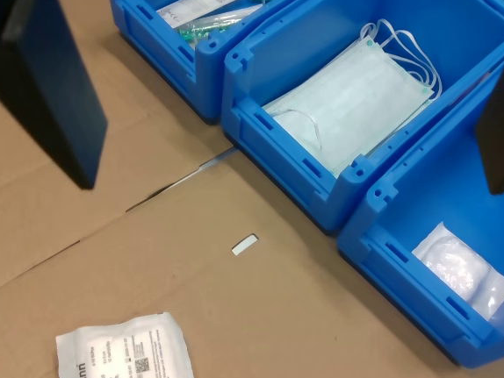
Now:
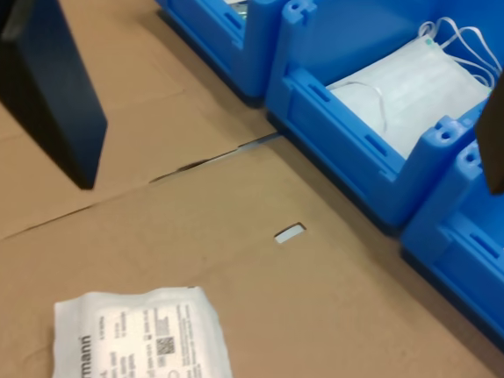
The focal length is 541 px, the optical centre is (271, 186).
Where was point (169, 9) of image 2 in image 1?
[129, 35]
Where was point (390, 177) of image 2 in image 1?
[323, 197]
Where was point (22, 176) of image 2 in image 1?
[17, 222]
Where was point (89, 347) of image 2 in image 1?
[84, 373]
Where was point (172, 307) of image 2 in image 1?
[145, 333]
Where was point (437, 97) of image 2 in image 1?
[375, 101]
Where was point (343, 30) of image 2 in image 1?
[283, 56]
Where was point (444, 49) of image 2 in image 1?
[384, 48]
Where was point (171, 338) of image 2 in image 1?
[146, 359]
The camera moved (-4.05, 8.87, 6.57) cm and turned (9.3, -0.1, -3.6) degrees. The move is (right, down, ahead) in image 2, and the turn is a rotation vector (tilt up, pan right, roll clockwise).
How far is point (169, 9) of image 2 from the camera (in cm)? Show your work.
Same point in image 1: (129, 35)
Lens distortion: small
Corrected for the turn = (129, 35) rotated by (-9.3, 0.1, 3.6) degrees = (141, 118)
Parallax in y = 118 − 9 = 109 px
Pixels from centre = 118 − 186 = -68 px
Depth = (focal length × move down − pixels from centre × move ahead) ÷ parallax = (541 × 8.87 − (-68) × 6.57) ÷ 109 = (4798.67 − (-446.76)) ÷ 109 = 5245.43 ÷ 109 = 48.1 cm
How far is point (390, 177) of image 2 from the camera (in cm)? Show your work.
Same point in image 1: (323, 197)
Lens distortion: small
Corrected for the turn = (323, 197) rotated by (-9.3, 0.1, 3.6) degrees = (321, 289)
Parallax in y = 289 − 177 = 112 px
Pixels from centre = 289 − 186 = 103 px
Depth = (focal length × move down − pixels from centre × move ahead) ÷ parallax = (541 × 8.87 − 103 × 6.57) ÷ 112 = (4798.67 − 676.71) ÷ 112 = 4121.96 ÷ 112 = 36.8 cm
